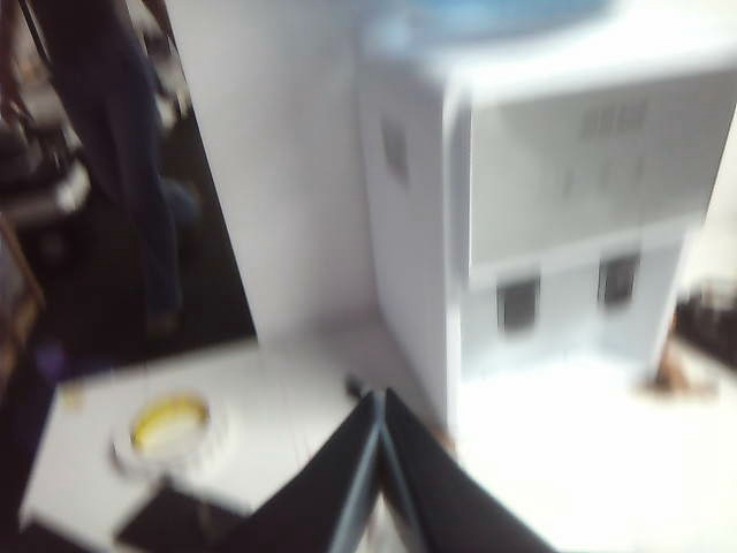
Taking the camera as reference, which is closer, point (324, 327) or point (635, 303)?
point (635, 303)

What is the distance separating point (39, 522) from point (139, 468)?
0.10m

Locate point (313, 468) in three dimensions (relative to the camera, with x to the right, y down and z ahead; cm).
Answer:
(-1.0, 2.8, 7.7)

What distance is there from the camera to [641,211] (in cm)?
42.5

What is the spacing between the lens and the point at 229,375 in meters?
0.66

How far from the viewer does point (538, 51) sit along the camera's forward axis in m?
0.38

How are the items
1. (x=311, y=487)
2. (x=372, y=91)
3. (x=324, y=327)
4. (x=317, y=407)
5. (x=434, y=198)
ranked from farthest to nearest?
(x=324, y=327)
(x=317, y=407)
(x=372, y=91)
(x=434, y=198)
(x=311, y=487)

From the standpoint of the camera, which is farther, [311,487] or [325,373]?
[325,373]

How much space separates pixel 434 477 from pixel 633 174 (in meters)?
0.39

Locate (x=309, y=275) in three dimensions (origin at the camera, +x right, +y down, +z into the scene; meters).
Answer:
(-0.091, -0.002, 0.688)

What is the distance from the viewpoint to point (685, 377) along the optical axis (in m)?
0.58

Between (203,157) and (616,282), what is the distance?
44.5 cm

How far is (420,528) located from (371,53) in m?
0.50

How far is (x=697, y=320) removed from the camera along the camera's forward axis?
615mm

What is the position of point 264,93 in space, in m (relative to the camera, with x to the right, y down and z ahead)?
(-0.120, -0.194, 0.554)

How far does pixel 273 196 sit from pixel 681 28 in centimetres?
42.8

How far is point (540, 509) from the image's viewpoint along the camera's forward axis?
0.47m

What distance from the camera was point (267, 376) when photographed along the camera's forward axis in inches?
25.50

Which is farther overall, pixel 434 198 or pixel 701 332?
pixel 701 332

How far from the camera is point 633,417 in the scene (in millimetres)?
543

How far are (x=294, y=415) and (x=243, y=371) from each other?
0.354 feet

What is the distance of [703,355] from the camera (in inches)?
23.90

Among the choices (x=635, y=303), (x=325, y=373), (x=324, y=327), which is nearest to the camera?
(x=635, y=303)
